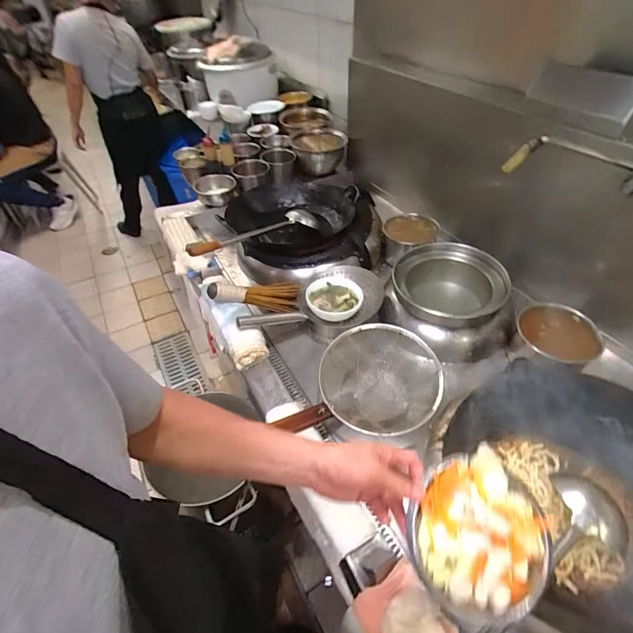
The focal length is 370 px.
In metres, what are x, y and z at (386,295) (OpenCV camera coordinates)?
(0.219, -0.066, 1.167)

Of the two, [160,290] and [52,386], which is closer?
[52,386]

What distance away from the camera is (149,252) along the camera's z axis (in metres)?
2.587

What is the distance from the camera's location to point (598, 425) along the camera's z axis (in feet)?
2.433

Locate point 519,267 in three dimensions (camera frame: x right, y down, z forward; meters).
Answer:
(0.795, -0.191, 1.456)

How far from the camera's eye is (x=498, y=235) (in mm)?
1483

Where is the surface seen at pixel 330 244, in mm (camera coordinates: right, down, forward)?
(45, -236, 1218)

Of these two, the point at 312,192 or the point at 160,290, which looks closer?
the point at 312,192

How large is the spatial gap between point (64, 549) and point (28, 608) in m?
0.030

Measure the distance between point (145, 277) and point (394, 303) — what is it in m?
1.922

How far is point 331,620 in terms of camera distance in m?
1.188

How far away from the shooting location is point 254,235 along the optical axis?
1183 millimetres

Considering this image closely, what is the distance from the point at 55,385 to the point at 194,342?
1.841 m

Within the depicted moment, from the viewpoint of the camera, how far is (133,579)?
27.3 cm

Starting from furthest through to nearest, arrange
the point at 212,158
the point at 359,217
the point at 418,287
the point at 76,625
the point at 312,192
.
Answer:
the point at 212,158
the point at 312,192
the point at 359,217
the point at 418,287
the point at 76,625

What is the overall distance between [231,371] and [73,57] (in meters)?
1.815

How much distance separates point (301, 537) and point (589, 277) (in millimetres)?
1296

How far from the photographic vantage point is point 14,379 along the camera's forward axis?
0.718 feet

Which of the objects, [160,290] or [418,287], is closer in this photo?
[418,287]

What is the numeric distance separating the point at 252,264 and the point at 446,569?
1.039 metres

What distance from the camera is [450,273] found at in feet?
3.679

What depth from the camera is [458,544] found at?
0.442m

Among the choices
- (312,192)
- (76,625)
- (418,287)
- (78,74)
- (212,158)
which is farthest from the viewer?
(78,74)
